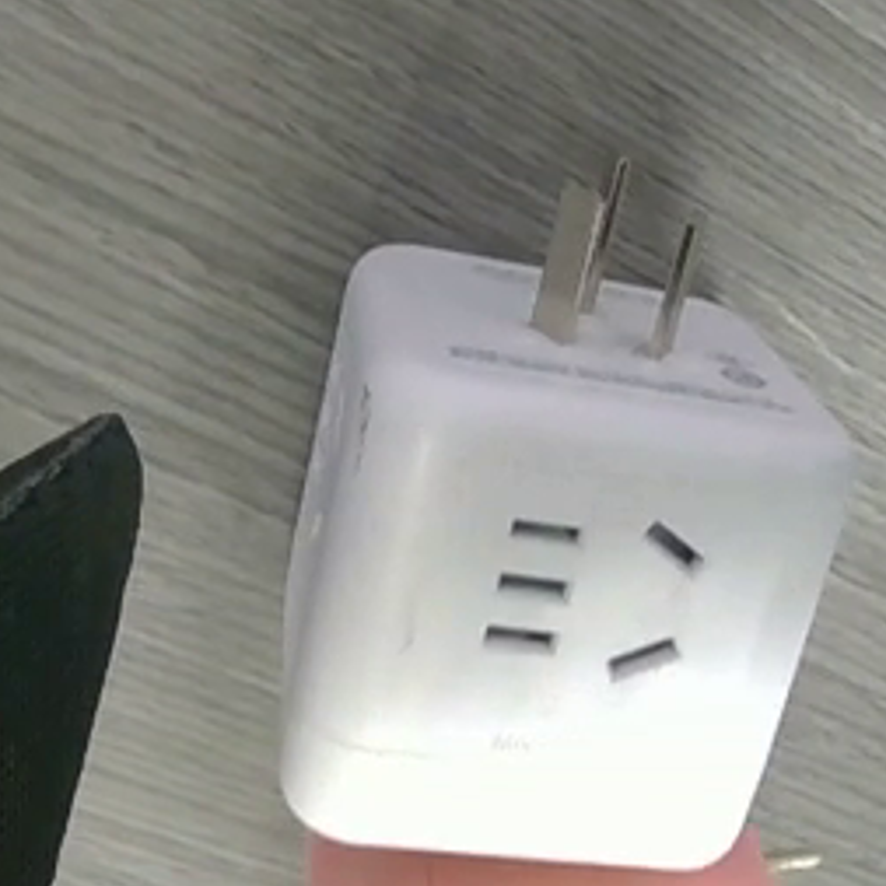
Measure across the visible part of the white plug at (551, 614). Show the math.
Physical span ≈ 7.1 cm
Endpoints: (503, 855), (617, 285)
Span in the image = √((617 - 503)² + (855 - 285)²) = 581 px
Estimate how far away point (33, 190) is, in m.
0.179
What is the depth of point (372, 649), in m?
0.143
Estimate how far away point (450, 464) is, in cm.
13.9
